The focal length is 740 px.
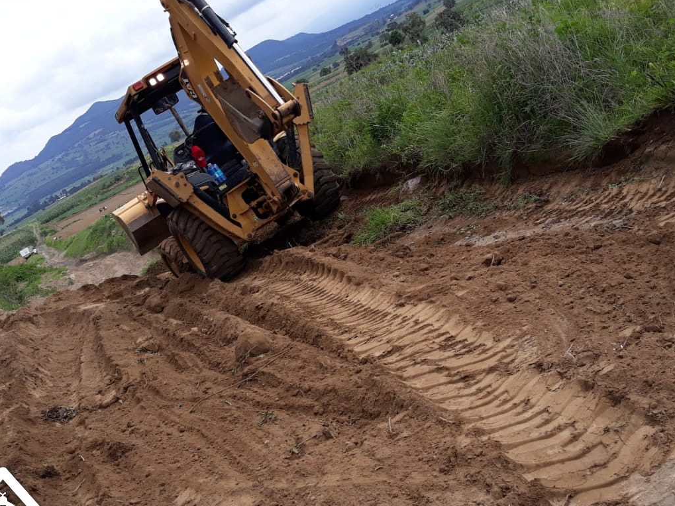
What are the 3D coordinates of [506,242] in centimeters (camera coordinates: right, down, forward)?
(148, -9, 660)

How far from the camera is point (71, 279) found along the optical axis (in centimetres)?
2209

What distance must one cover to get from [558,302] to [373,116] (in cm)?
702

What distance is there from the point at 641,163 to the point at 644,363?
124 inches

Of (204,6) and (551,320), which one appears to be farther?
(204,6)

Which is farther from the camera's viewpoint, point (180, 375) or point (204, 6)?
point (204, 6)

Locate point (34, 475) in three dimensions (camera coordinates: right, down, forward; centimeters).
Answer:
(-202, 148, 482)

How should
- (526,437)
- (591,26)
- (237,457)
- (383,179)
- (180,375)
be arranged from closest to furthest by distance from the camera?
(526,437)
(237,457)
(180,375)
(591,26)
(383,179)

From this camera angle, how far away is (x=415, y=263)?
7.03m

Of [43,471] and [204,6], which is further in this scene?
[204,6]

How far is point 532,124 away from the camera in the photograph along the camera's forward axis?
26.2ft

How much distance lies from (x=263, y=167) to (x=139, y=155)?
2.68 meters

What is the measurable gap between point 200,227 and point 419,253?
3.36m

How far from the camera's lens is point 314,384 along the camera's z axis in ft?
16.7

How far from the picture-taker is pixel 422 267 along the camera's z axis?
6.82 meters

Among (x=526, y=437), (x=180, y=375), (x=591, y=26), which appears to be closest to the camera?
(x=526, y=437)

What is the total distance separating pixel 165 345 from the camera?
7537mm

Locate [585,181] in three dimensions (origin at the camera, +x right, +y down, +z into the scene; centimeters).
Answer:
(233, -67, 711)

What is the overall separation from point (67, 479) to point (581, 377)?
3.29 m

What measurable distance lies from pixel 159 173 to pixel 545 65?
472 centimetres

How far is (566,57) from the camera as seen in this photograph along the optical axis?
7.75 m

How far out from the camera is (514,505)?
3.29 metres

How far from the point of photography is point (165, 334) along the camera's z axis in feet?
25.9
